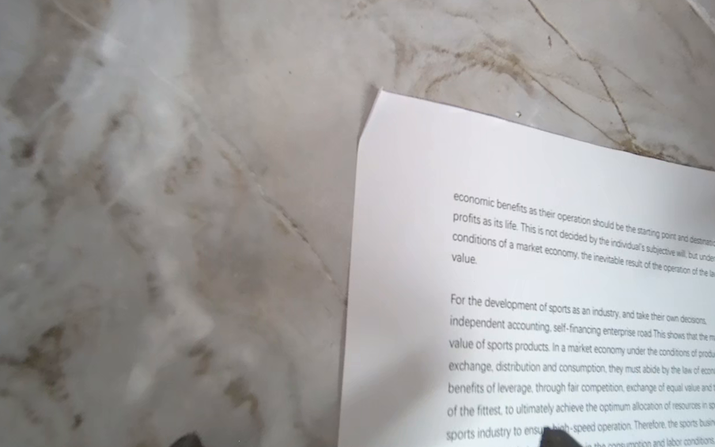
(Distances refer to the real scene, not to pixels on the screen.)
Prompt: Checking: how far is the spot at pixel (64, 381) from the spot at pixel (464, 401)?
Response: 10.8 centimeters

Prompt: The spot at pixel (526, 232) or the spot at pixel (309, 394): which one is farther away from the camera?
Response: the spot at pixel (526, 232)

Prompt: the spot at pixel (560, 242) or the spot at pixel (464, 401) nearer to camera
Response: the spot at pixel (464, 401)

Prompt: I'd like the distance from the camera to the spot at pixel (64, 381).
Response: 9.3 centimeters

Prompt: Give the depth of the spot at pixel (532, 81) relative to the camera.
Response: 14.9 centimeters

